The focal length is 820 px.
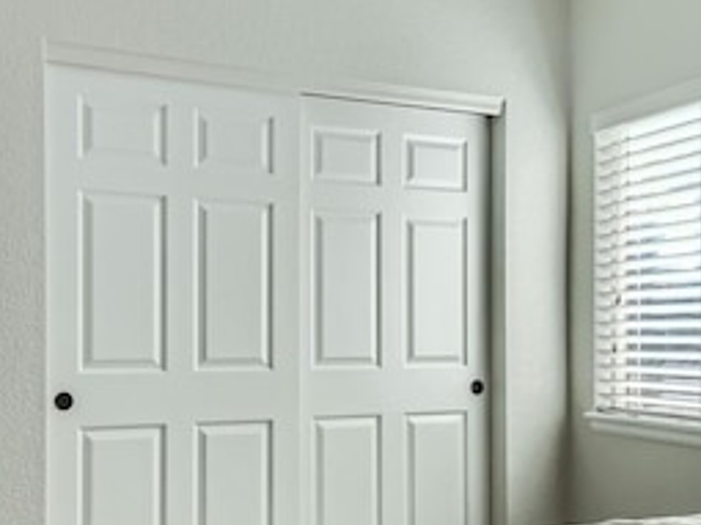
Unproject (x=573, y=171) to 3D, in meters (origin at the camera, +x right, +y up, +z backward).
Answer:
(0.92, 0.37, -3.76)

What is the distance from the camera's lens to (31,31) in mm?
2642

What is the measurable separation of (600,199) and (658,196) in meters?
0.27

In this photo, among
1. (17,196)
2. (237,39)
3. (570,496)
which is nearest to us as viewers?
(17,196)

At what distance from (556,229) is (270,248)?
1330mm

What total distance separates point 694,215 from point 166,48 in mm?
2000

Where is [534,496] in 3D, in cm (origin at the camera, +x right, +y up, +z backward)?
(76, -100, -357)

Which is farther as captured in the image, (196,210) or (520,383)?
(520,383)

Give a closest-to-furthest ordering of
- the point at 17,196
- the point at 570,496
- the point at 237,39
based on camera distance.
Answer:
the point at 17,196
the point at 237,39
the point at 570,496

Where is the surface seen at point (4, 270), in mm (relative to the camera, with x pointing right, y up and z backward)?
(-1117, -25, -2517)

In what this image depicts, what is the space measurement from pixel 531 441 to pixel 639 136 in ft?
4.25

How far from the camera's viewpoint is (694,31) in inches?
129

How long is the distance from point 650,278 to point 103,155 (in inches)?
84.2

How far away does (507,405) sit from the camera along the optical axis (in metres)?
3.52

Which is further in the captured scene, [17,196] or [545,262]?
[545,262]

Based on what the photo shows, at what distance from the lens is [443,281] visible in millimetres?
3511

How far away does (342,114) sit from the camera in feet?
10.9

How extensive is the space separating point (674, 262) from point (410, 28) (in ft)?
4.42

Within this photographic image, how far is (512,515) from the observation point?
3504 millimetres

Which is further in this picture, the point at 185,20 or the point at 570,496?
the point at 570,496

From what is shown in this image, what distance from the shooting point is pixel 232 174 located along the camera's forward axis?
301cm

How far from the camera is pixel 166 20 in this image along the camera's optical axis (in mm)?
2899

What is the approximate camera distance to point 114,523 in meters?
2.68
